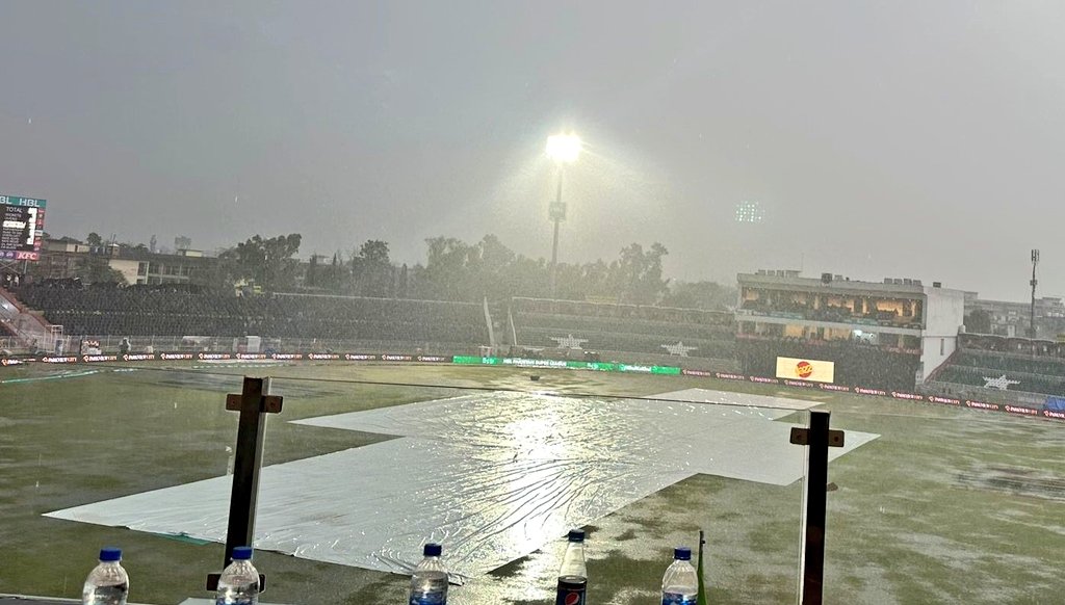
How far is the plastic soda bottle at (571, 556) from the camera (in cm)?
321.1
